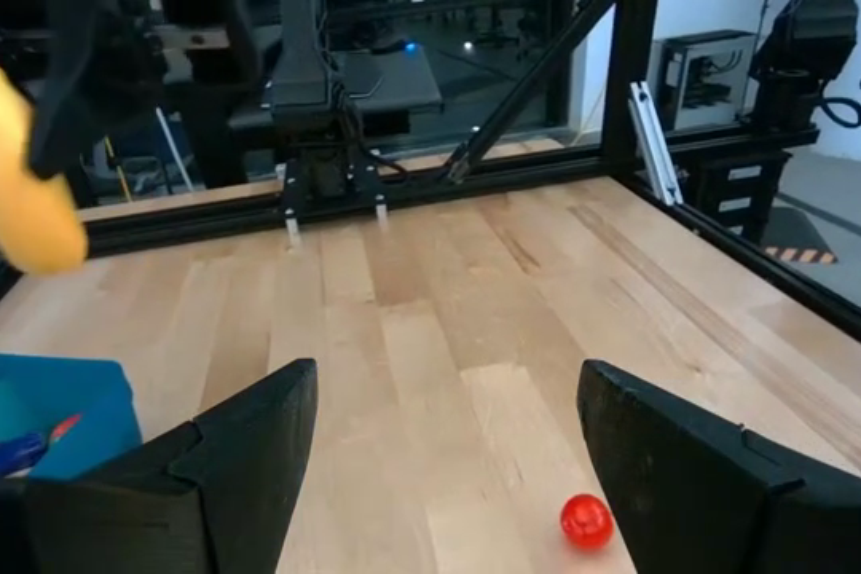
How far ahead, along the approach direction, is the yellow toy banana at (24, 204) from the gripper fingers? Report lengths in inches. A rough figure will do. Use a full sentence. Along the tool axis, the yellow toy banana at (24, 204) sits beyond the tool tip by 5 in.
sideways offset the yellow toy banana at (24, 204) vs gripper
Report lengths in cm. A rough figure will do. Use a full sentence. The horizontal offset in the image from the tool tip to the yellow toy banana at (24, 204) is 17 cm left.
